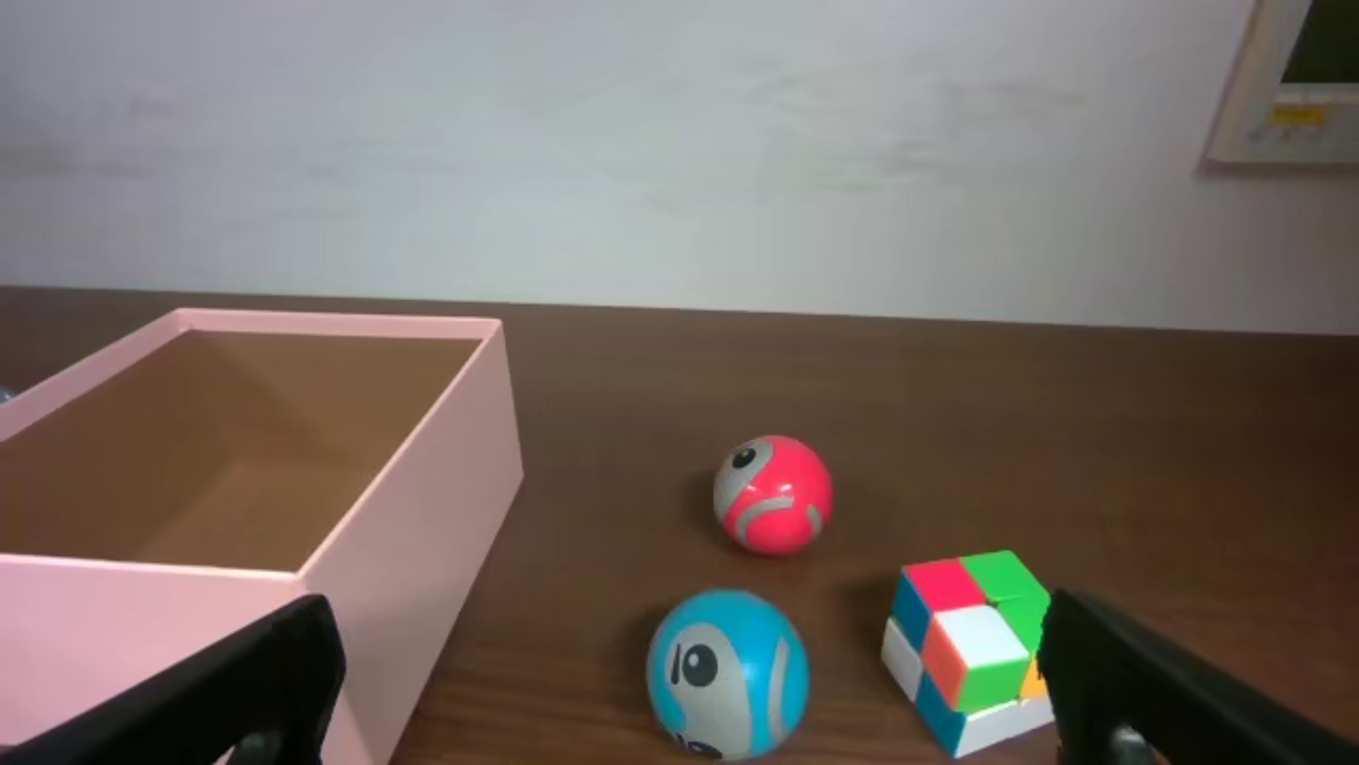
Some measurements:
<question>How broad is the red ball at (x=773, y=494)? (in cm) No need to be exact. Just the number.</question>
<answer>6</answer>
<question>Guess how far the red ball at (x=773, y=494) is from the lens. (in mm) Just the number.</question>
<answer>327</answer>
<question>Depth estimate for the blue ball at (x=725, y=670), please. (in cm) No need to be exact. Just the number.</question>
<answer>23</answer>
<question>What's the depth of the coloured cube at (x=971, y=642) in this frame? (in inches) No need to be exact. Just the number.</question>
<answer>10</answer>
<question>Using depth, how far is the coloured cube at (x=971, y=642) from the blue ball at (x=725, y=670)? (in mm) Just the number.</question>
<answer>90</answer>
